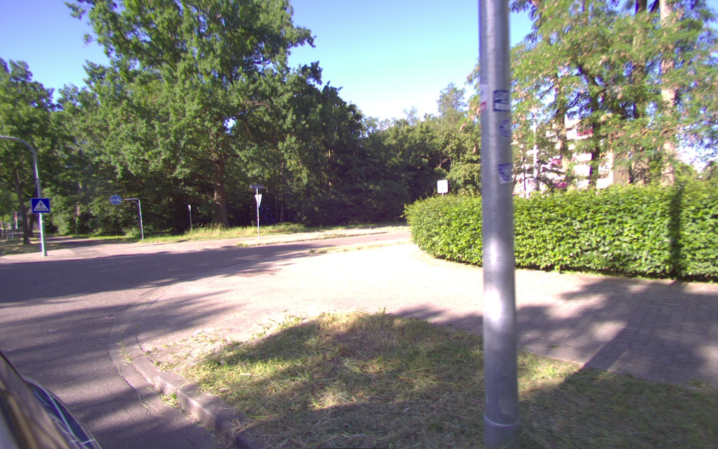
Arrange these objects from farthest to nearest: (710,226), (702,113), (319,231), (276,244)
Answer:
(319,231)
(276,244)
(702,113)
(710,226)

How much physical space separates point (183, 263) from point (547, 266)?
11.6 meters

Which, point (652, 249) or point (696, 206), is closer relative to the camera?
point (696, 206)

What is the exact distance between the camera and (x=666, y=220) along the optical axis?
5.61 meters

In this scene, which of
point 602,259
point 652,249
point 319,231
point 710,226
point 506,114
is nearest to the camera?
point 506,114

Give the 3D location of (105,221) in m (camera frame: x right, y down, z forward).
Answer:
(-25.70, -0.19, 38.62)

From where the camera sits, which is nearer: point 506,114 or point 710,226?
point 506,114

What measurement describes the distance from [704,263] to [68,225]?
196 ft

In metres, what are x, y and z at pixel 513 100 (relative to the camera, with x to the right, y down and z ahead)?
(0.77, -0.58, 1.81)

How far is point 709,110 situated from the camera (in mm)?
9367

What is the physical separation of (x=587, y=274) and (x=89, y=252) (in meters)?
23.9

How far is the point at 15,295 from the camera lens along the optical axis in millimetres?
8024

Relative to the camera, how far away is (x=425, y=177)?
157ft

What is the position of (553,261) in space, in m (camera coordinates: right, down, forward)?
(3.72, 0.69, 6.93)

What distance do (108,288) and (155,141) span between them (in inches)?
617

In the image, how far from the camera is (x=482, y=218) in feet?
25.2

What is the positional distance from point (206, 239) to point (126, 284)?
51.9 feet

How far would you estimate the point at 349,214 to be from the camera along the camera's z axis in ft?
118

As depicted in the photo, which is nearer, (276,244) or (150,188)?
(276,244)

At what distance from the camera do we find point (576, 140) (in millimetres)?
12365

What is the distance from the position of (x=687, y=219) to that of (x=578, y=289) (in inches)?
70.3

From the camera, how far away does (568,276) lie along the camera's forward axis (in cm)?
650

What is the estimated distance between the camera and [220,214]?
1332 inches
